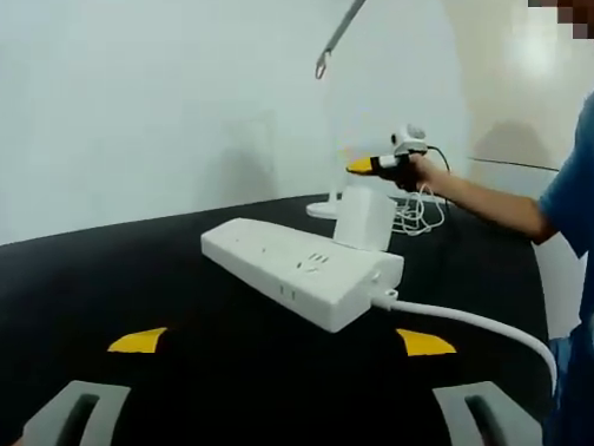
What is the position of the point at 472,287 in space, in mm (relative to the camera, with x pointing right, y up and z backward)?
(180, -66, -204)

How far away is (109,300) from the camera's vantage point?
171 mm

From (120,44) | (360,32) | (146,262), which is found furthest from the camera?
(360,32)

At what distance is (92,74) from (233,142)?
1.395 ft

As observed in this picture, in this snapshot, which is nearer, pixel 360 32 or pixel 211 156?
pixel 211 156

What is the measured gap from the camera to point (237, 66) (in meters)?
0.60

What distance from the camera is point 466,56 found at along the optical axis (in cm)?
50.4

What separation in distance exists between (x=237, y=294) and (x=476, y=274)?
10.26 inches

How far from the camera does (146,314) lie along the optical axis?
0.540 ft

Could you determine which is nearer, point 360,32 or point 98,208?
point 98,208

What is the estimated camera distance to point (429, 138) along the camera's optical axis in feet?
2.29

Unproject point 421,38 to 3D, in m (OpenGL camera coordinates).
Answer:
(0.438, 0.620, -0.597)

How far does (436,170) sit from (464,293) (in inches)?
13.41

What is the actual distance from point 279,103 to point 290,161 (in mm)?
193

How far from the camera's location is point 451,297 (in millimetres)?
191

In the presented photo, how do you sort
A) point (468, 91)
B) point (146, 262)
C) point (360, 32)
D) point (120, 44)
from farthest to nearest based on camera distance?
point (360, 32), point (468, 91), point (120, 44), point (146, 262)

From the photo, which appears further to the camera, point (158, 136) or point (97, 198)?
point (158, 136)

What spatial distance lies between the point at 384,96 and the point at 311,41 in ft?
1.15

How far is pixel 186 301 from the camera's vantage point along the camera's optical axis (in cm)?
19.2

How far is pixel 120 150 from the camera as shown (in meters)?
0.43

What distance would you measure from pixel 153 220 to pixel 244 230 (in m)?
0.36

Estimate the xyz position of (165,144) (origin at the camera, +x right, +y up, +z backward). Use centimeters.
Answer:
(-30.7, 18.4, -50.8)

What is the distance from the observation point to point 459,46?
50.9cm
